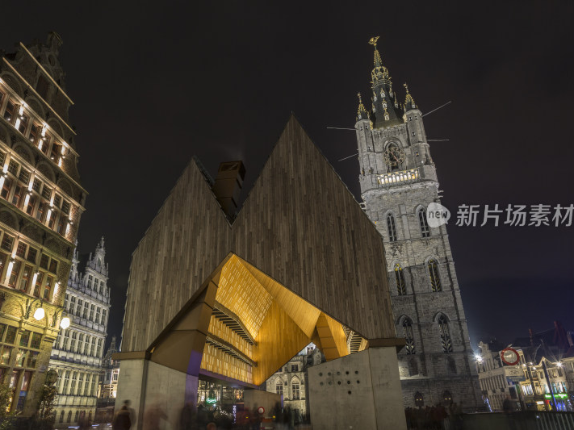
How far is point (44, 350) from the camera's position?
25720 millimetres

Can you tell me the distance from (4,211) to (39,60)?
42.9 feet

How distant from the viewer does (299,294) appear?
17.6 meters

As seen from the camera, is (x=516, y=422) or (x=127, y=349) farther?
(x=127, y=349)

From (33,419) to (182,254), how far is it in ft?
47.8

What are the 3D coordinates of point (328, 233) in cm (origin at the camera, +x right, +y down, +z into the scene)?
(206, 93, 1918)

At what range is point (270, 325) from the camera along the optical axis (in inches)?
1318

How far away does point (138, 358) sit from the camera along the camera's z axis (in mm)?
17470

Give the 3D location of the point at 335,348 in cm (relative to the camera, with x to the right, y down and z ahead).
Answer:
(309, 854, 2451)

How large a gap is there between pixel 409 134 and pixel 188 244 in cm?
5568

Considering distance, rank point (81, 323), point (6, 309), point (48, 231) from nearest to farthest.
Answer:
point (6, 309), point (48, 231), point (81, 323)

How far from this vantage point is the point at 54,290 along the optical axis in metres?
27.1

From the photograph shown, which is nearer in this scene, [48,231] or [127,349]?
[127,349]

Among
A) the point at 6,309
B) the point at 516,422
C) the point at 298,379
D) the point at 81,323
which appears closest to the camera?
the point at 516,422

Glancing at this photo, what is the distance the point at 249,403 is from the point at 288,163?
2252cm

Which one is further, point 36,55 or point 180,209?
point 36,55

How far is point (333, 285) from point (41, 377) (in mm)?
21113

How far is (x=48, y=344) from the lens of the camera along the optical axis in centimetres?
2616

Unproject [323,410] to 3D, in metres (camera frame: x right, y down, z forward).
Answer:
(1.59, 8.55, 16.82)

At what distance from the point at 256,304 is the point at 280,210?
12.2 metres

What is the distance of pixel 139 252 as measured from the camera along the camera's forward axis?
20162 millimetres

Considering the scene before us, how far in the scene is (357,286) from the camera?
17.9 metres

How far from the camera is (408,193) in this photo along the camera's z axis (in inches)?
2367
